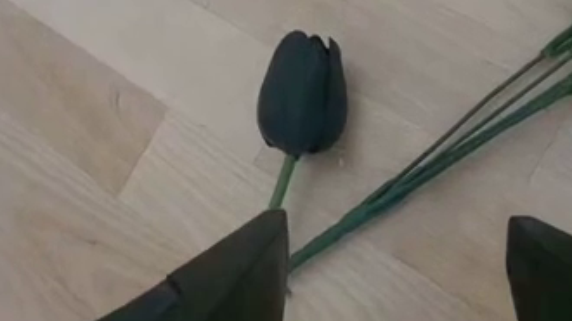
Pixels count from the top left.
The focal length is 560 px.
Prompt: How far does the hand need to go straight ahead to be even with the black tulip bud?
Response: 10 centimeters

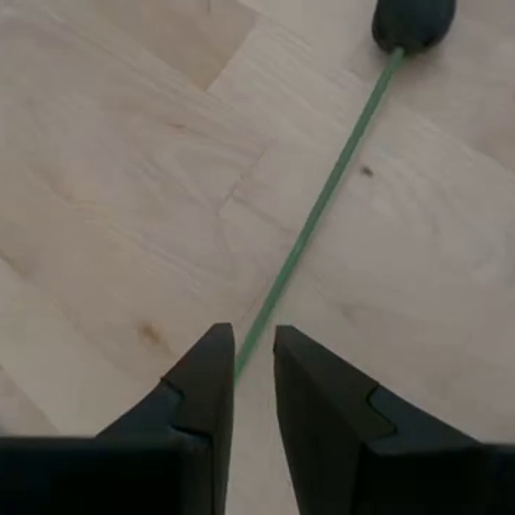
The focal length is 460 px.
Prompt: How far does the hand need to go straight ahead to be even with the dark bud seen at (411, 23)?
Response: 12 centimeters

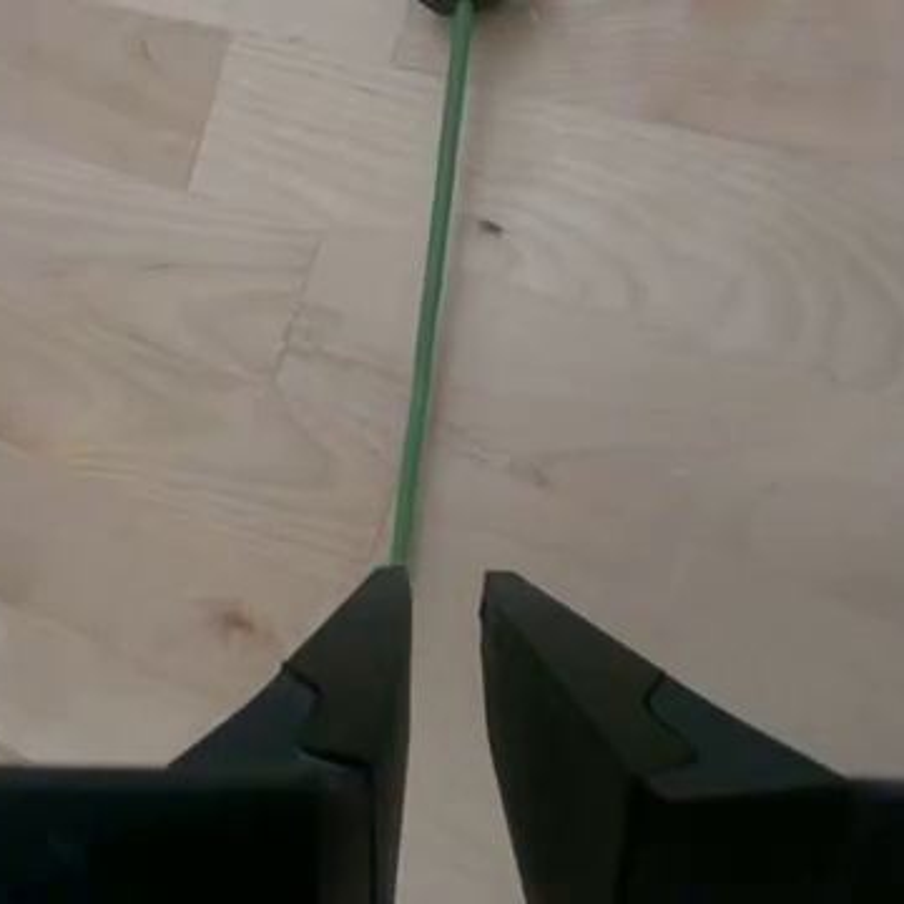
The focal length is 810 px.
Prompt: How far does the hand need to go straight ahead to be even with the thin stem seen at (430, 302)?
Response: 12 centimeters

